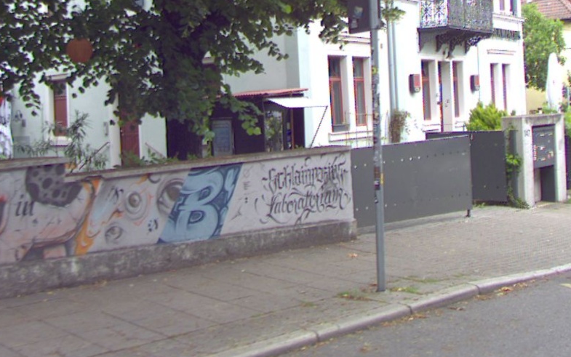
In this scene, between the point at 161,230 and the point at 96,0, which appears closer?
the point at 161,230

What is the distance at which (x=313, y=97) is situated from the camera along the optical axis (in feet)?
51.6

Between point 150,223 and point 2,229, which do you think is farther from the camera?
point 150,223

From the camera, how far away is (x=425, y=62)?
21764 mm

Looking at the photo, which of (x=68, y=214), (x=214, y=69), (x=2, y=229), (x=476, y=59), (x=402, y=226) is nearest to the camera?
(x=2, y=229)

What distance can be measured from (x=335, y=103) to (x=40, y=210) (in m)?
12.0

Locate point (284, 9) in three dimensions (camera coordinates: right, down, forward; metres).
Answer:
(-0.02, -2.25, 9.91)

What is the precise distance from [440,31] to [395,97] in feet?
10.7

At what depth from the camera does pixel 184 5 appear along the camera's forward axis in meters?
8.59

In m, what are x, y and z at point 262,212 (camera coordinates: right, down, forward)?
(-0.28, 0.39, 8.66)

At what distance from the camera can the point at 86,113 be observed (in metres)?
12.2

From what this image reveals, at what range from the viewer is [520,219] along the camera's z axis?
12.0 meters

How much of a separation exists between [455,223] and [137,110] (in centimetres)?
547

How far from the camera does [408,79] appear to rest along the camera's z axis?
20.1m

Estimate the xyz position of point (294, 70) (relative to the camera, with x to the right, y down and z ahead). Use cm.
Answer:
(20, -232, 1615)

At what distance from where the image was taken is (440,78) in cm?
2169

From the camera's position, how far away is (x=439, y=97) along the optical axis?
71.2 feet

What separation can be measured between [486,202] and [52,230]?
9.27 m

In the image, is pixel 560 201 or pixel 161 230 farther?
pixel 560 201

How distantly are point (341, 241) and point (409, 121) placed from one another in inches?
430

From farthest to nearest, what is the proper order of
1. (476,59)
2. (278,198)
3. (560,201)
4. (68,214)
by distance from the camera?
(476,59) → (560,201) → (278,198) → (68,214)

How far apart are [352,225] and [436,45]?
42.2ft

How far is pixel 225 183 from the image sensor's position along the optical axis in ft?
26.9
